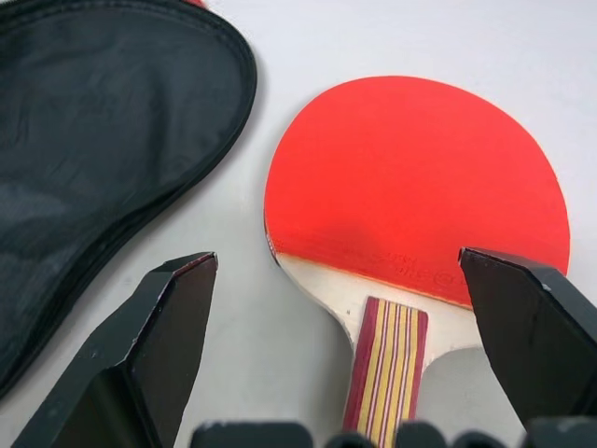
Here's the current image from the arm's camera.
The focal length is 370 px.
* **depth of the table tennis paddle at (415, 200):** 17.5 centimetres.
* **the surface at (529, 403) depth:** 7.2 centimetres.
* **the surface at (379, 188)–the surface at (446, 212) distance:** 3.3 centimetres.
* **depth reading for the surface at (256, 103):** 22.4 centimetres.
* **the surface at (61, 157) range from camera:** 18.2 centimetres.
* **viewer distance to the surface at (379, 188):** 17.8 centimetres.
* **closer one (the surface at (71, 187), the surface at (396, 93)):** The surface at (71, 187).
